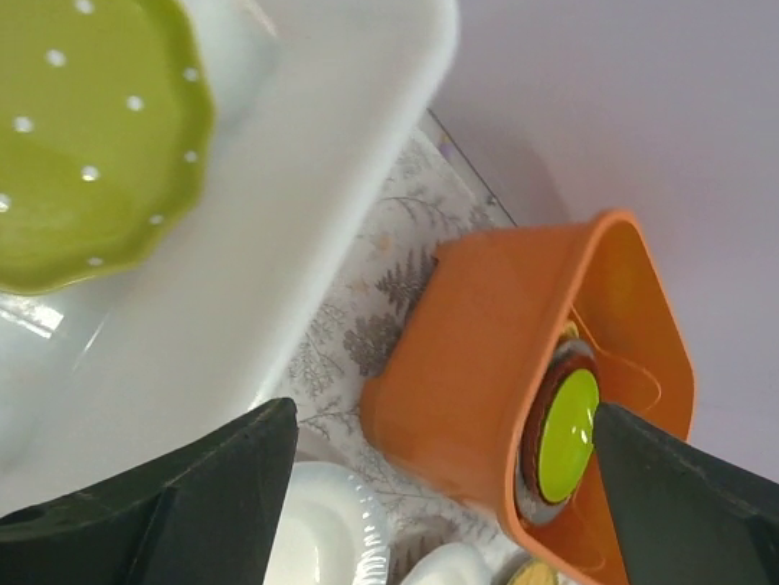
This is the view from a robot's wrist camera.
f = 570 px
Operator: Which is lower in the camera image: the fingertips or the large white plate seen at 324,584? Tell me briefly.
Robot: In the camera image, the large white plate seen at 324,584 appears lower than the fingertips.
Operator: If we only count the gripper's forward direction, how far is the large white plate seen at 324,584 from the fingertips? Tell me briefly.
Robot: 0.060 m in the pointing direction.
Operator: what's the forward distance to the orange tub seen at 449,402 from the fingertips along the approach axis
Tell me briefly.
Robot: Approx. 0.148 m.
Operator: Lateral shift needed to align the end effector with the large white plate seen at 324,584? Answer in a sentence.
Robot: It comes to 0.101 m to the left.
